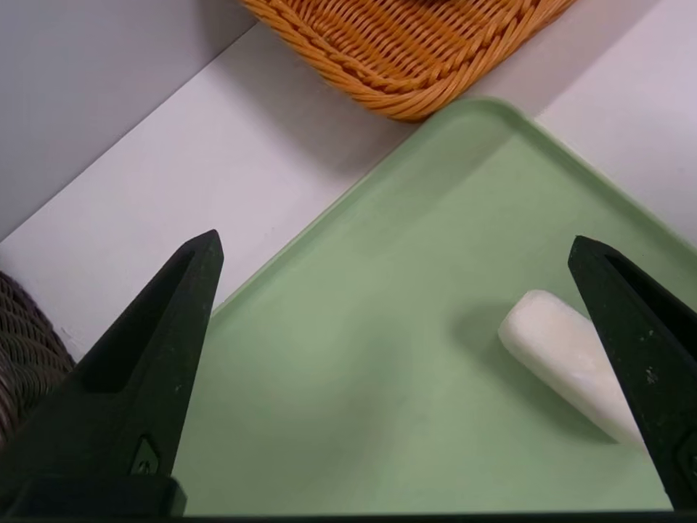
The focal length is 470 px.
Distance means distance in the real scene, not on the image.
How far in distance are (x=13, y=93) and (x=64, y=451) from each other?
30.7cm

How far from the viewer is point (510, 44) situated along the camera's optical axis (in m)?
0.215

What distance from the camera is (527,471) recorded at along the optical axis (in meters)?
0.235

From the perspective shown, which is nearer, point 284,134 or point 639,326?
point 639,326

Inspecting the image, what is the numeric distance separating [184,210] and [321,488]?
0.204 m

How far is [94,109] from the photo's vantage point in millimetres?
333

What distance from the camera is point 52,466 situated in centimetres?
6.6

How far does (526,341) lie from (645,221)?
12.0 cm

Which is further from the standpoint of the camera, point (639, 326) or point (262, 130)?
point (262, 130)

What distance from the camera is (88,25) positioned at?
0.291m

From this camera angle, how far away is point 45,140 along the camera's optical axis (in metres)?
0.326

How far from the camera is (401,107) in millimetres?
217

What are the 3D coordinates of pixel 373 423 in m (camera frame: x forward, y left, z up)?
(0.259, -0.014, -0.090)

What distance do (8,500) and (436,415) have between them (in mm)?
219

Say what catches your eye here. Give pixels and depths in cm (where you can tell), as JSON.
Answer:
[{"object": "tray", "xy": [350, 348], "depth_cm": 27.4}, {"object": "dark brown basket", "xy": [8, 334]}, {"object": "bar", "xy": [563, 357], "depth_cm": 19.4}]

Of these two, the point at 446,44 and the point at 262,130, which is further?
the point at 262,130

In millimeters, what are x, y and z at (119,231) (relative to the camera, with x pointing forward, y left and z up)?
(339, 164, 22)

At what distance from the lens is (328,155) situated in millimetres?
319
